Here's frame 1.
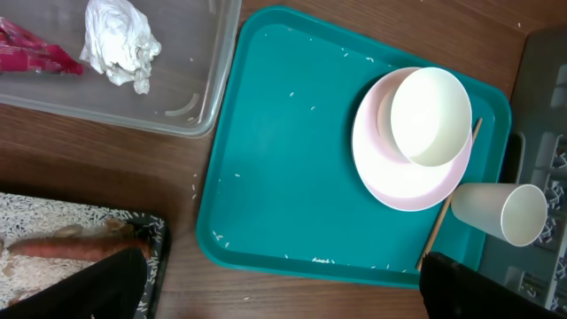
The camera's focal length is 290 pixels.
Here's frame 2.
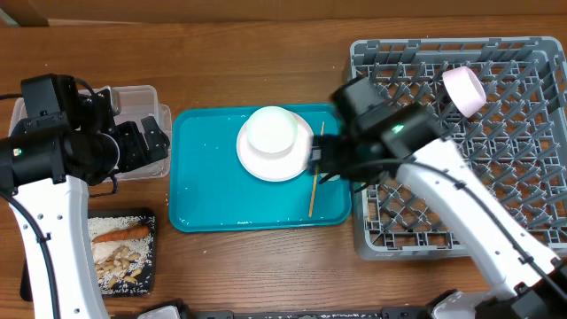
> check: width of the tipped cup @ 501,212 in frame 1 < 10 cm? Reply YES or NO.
YES
